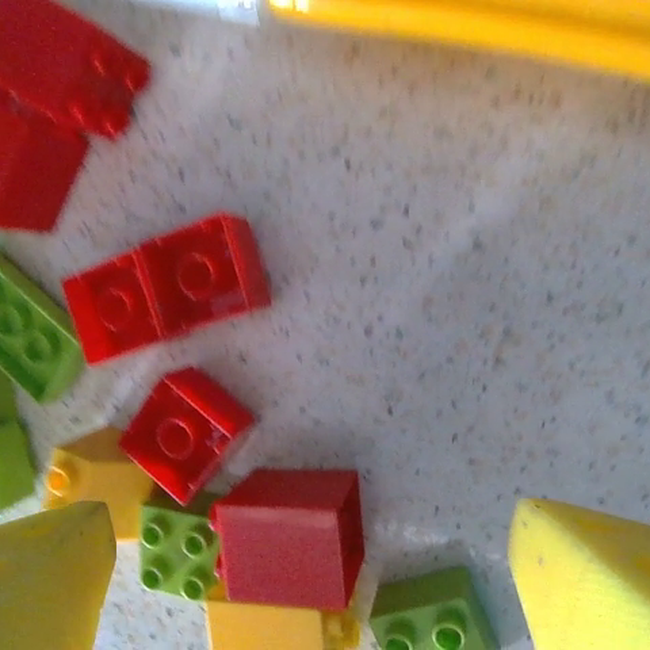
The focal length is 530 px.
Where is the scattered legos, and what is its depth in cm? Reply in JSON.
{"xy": [111, 339], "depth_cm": 17.7}
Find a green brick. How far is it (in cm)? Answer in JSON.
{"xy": [179, 549], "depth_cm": 18.0}
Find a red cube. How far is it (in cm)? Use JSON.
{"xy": [287, 535], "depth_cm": 15.5}
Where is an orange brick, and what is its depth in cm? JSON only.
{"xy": [274, 626], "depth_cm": 16.1}
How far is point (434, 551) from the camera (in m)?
0.175
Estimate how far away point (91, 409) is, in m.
0.208
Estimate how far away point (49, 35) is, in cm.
16.1
